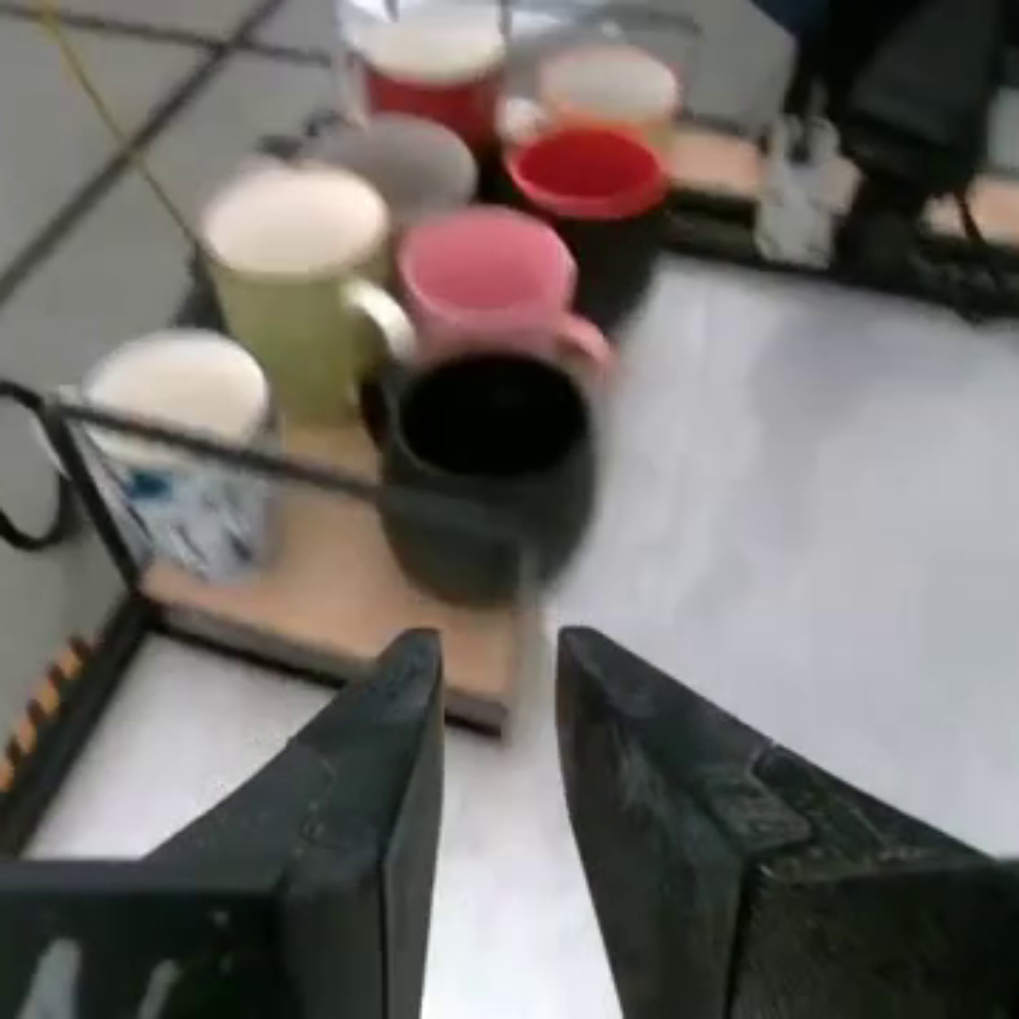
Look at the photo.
1. If you edit the photo so the pale yellow-green mug @ (x=298, y=216) and the pink mug @ (x=488, y=270) trade places, would the pale yellow-green mug @ (x=298, y=216) then be on the left or right of the pink mug @ (x=488, y=270)?
1: right
2: left
1
2. In a photo editor, should I drag the pale yellow-green mug @ (x=298, y=216) left or right to bring it horizontally closer to the black mug @ (x=474, y=414)?
1: left
2: right
2
